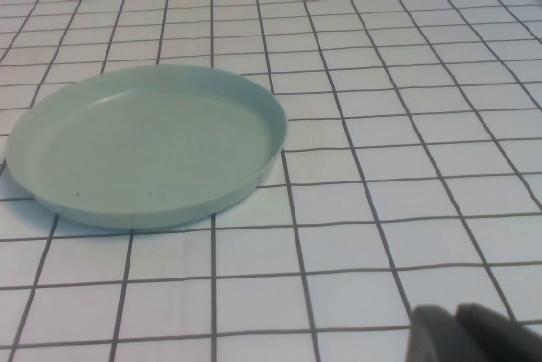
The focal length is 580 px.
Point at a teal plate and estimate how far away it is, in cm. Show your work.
Pixel: (156, 146)
Edges: (6, 159), (284, 136)
Span in pixels = sqrt((284 - 6)^2 + (159 - 136)^2) = 279 px
Real span: about 19.0 cm
Depth = focal length * real span / span in pixels = 580 * 19.0 / 279 = 39.5 cm
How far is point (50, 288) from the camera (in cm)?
32.7
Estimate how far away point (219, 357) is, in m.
0.288
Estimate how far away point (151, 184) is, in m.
0.391
